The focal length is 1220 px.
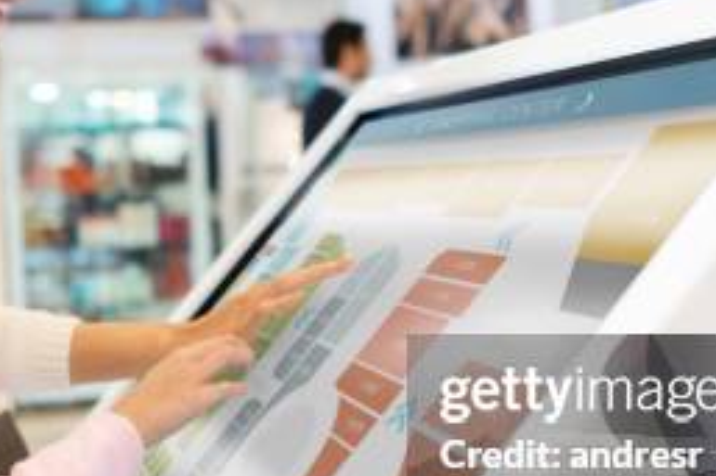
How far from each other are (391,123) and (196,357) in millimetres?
328

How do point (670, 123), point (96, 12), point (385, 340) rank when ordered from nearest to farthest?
point (670, 123) → point (385, 340) → point (96, 12)

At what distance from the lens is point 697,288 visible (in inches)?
16.3

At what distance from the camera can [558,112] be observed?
2.29 feet

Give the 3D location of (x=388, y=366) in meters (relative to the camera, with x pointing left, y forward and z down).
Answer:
(-0.02, 0.67, 0.07)

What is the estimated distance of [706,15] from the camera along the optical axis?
1.88 feet

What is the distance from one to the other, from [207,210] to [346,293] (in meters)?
4.73

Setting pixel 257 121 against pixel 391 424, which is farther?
pixel 257 121

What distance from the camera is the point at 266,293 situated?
874 mm

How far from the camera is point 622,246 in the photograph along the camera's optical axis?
0.53 meters

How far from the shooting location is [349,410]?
0.67 meters

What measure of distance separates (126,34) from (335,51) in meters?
1.09

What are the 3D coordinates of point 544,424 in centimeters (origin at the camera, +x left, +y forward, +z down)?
(-7, 45, 7)

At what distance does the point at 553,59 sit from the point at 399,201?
0.17 meters

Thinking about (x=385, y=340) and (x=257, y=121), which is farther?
(x=257, y=121)

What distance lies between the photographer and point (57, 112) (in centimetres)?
523

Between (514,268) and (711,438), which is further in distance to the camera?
(514,268)

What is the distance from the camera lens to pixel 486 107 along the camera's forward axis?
31.8 inches

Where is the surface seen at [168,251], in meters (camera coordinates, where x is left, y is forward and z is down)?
(0.86, 5.52, 0.06)

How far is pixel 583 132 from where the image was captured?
65 cm

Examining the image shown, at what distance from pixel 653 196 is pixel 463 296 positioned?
14 cm

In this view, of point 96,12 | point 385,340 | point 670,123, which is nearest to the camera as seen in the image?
point 670,123

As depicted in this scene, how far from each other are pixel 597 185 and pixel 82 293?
4.99m
